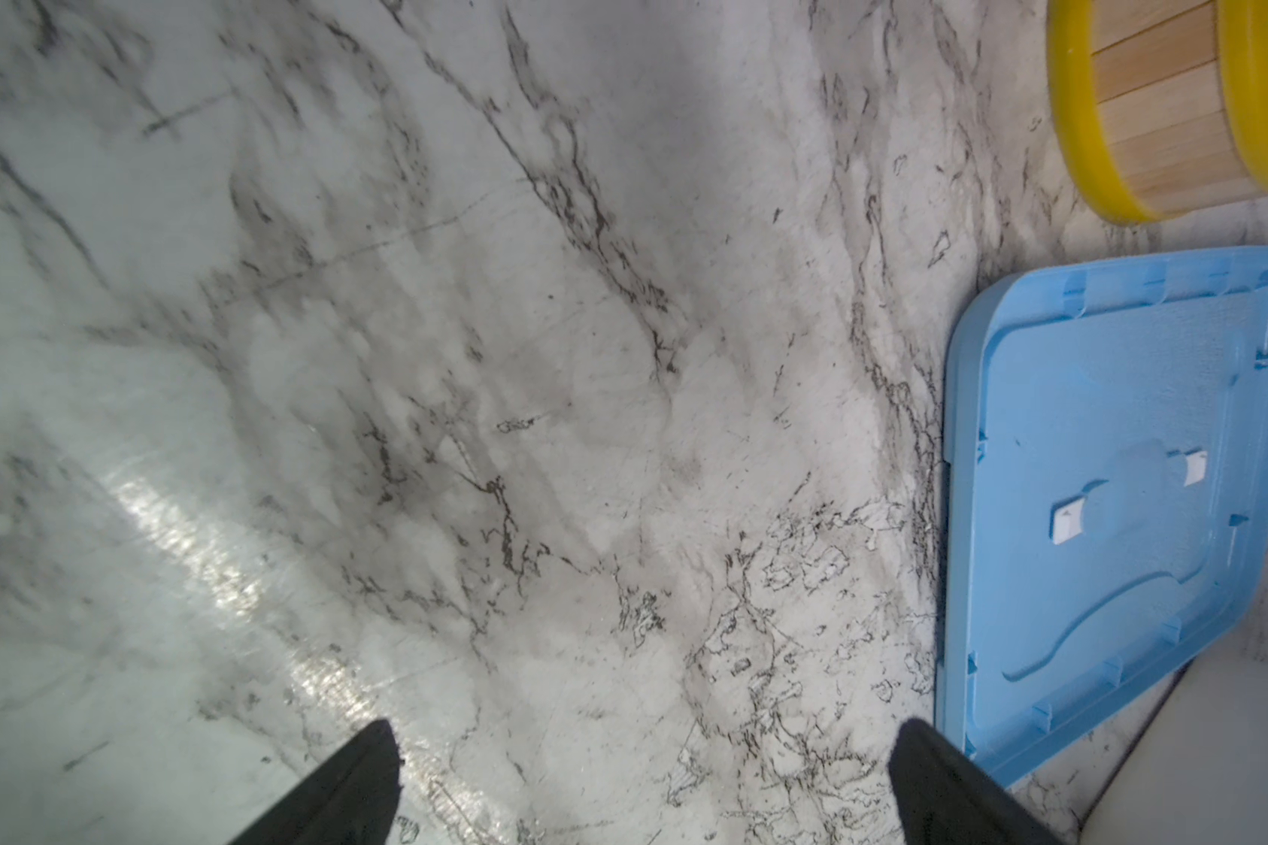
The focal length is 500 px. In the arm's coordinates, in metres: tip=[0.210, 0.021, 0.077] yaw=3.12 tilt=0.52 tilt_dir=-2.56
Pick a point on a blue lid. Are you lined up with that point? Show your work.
Blue lid: at (1120, 367)
Going straight down, the gripper lands at: (538, 593)
Gap right in the picture ~ 0.314 m
Gap up in the picture ~ 0.066 m
Picture right, in the arm's axes = (cos(yaw), sin(yaw)) = (cos(3.12), sin(3.12)) = (-1.000, 0.022)
Picture up, in the arm's axes = (-sin(yaw), cos(yaw)) = (-0.022, -1.000)
Move = gap right * picture right + gap up * picture up = 0.314 * (-1.000, 0.022) + 0.066 * (-0.022, -1.000) = (-0.315, -0.059) m
Goal = tip + move = (0.210, 0.021) + (-0.315, -0.059) = (-0.105, -0.038) m
Length of the move = sqrt((-0.315)**2 + (-0.059)**2) = 0.320 m
Lined up (within 0.02 m)? 0.320 >= 0.02, so no
